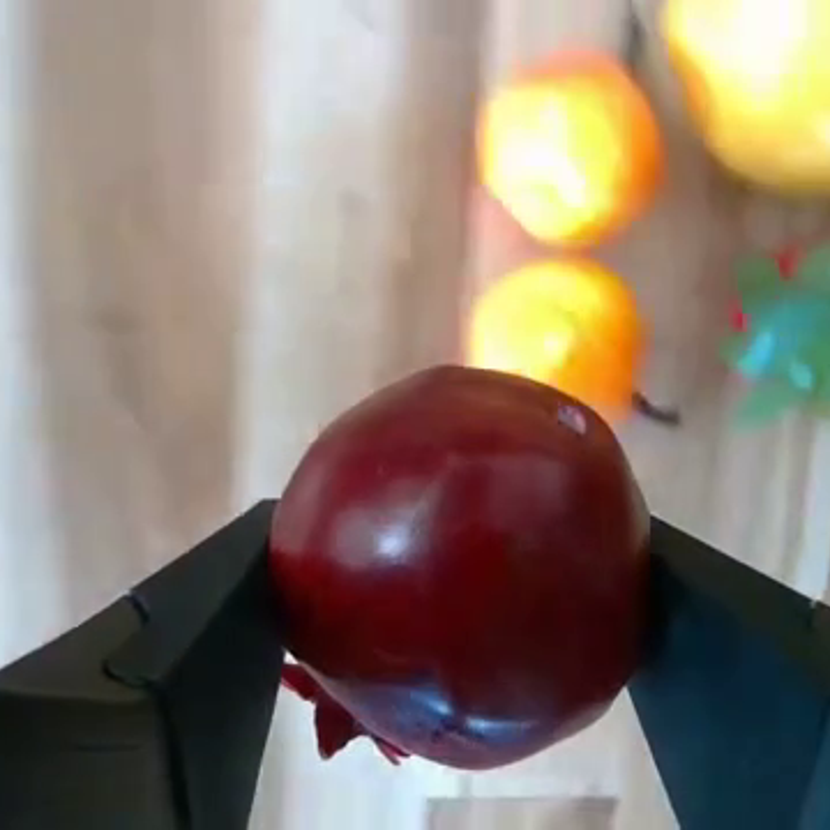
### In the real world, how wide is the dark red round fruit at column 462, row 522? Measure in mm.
43 millimeters.

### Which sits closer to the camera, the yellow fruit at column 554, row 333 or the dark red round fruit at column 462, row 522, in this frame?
The dark red round fruit.

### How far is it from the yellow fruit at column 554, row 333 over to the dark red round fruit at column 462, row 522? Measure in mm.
57 millimeters.

